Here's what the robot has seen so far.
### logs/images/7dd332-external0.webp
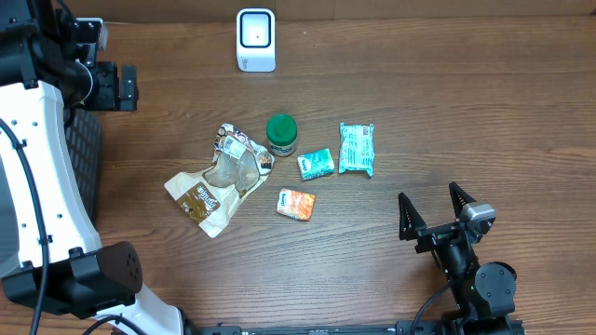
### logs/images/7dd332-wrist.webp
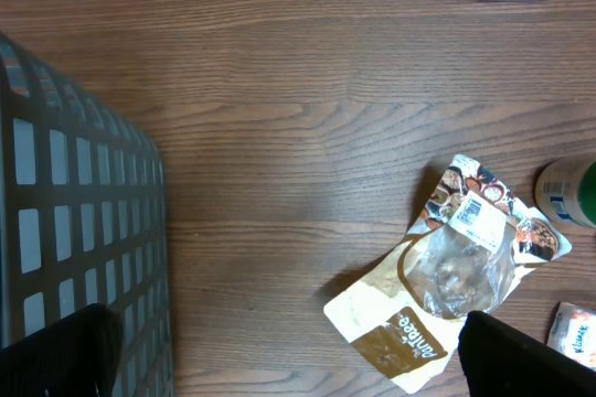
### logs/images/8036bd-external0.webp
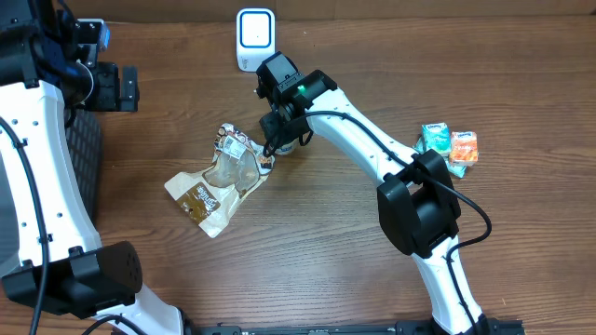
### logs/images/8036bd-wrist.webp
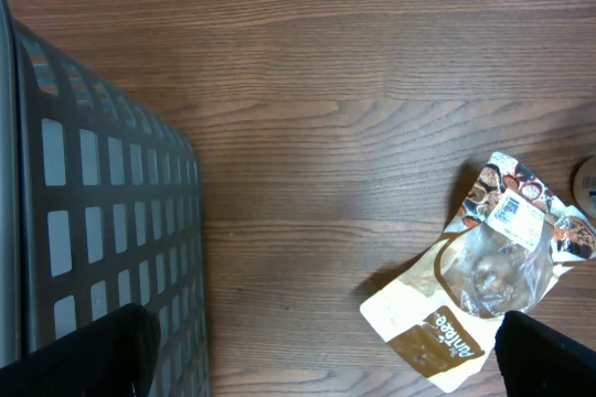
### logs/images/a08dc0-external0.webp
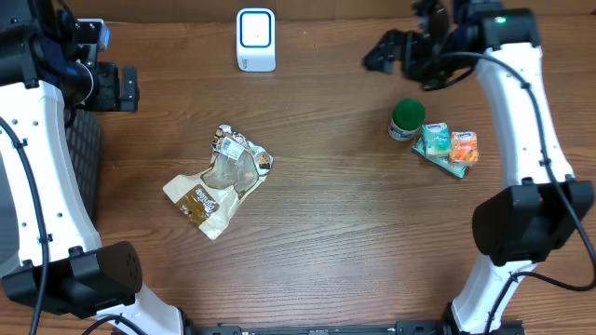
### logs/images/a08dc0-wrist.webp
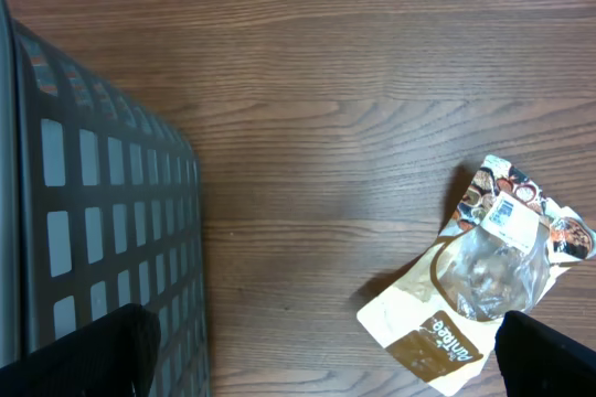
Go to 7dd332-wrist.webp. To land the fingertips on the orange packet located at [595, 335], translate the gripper 30 centimetres right, 20 centimetres down and 18 centimetres forward.
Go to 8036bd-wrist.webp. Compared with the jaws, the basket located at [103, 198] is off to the left.
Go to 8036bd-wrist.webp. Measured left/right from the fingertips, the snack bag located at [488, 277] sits 15 centimetres right.
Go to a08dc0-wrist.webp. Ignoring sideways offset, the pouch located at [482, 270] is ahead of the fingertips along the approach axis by 21 centimetres.
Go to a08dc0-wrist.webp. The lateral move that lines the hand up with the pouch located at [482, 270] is 15 centimetres right.
